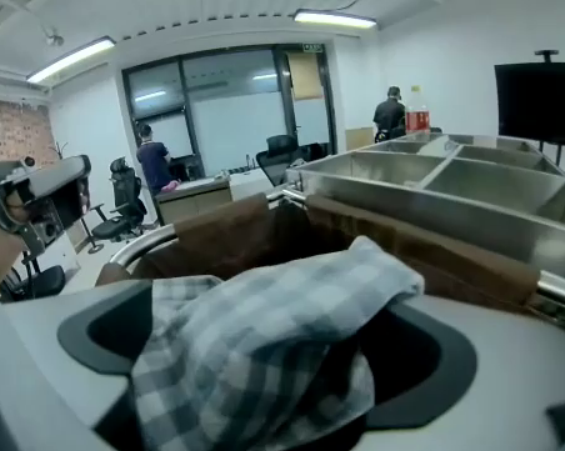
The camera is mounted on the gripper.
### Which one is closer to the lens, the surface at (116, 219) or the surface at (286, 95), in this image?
surface at (116, 219)

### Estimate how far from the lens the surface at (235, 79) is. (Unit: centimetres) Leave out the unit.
240

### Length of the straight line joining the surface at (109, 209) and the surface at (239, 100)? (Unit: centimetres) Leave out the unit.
274

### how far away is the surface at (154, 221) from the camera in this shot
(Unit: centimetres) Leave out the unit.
266

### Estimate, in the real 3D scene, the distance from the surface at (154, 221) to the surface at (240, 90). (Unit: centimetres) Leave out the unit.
260

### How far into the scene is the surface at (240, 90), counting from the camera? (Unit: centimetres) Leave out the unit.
250

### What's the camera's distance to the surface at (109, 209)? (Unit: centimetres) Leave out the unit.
220

